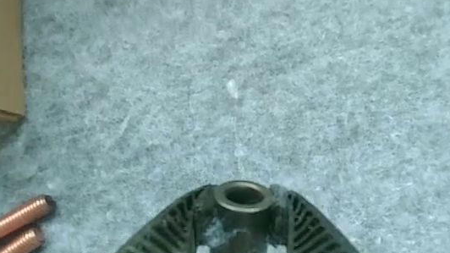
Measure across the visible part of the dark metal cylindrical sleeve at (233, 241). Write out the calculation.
Real size ~ 1.7 cm
Endpoints: (211, 239), (266, 246)
Size in the image = sqrt((266 - 211)**2 + (246 - 239)**2) = 55 px
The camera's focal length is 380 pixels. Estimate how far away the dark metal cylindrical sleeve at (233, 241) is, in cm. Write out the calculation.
Depth = focal length * real size / size in the image = 380 * 1.7 / 55 = 11.7 cm
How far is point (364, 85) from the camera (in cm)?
17.7
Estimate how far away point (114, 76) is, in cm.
18.7
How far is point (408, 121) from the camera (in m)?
0.173
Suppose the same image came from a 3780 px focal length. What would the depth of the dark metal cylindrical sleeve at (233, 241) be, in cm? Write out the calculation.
Depth = focal length * real size / size in the image = 3780 * 1.7 / 55 = 116.8 cm
